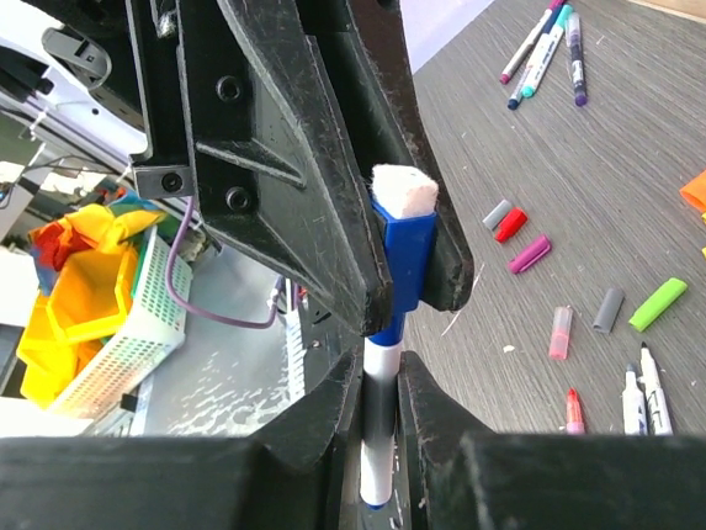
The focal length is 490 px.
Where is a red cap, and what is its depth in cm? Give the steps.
Pixel: (515, 218)
Endpoints: (496, 238), (523, 211)
Apparent size = sqrt((523 - 496)^2 + (238 - 211)^2) = 38 px
True size ≈ 3.4 cm
Depth = focal length * true size / apparent size = 490 * 3.4 / 38 = 43.8 cm
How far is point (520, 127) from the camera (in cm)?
50.9
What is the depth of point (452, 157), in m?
0.562
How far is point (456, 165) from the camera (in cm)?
55.1
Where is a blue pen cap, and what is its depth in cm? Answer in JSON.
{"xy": [407, 237], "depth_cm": 9.6}
